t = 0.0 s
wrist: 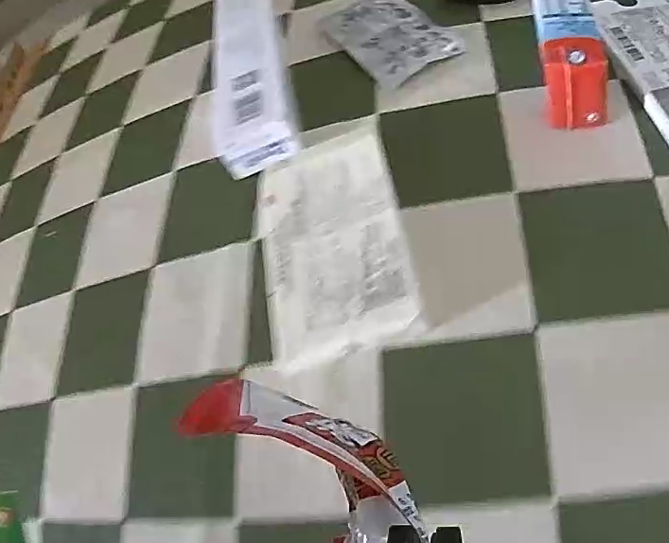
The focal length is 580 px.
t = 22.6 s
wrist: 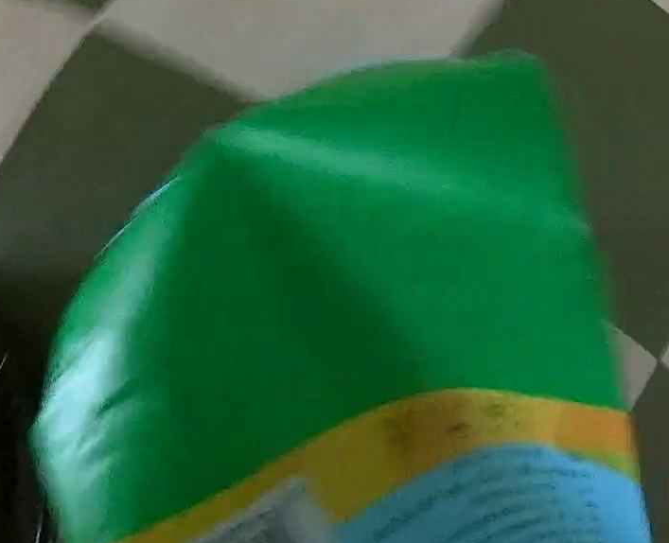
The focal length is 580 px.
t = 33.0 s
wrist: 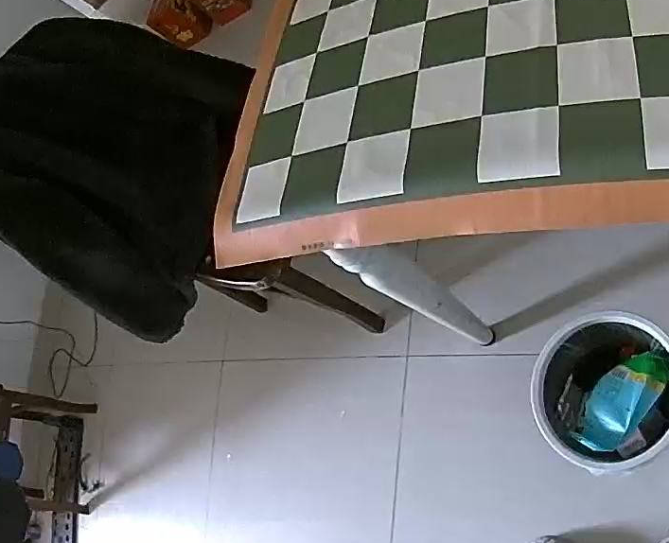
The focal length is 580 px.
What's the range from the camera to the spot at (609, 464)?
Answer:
~72.6 cm.
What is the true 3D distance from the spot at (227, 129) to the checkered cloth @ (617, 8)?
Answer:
~89.5 cm.
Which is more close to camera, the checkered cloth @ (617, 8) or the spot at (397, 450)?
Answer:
The checkered cloth @ (617, 8).
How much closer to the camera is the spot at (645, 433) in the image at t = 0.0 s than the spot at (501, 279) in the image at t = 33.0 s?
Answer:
100.1 cm.
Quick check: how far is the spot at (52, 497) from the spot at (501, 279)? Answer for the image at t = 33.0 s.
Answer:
~174.2 cm.
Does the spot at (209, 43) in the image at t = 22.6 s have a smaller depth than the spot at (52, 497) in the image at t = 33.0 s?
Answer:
Yes.
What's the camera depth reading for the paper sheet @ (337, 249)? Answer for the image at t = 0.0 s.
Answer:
~30.3 cm.
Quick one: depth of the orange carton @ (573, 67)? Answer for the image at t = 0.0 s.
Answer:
~26.9 cm.
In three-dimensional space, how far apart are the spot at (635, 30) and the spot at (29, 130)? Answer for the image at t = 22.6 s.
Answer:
~14.2 cm.
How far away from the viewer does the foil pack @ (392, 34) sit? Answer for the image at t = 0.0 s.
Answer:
~38.3 cm.
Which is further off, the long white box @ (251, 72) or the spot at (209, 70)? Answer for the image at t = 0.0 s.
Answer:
The spot at (209, 70).
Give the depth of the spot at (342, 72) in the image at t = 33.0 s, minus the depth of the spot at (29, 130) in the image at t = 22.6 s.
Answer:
52.9 cm.
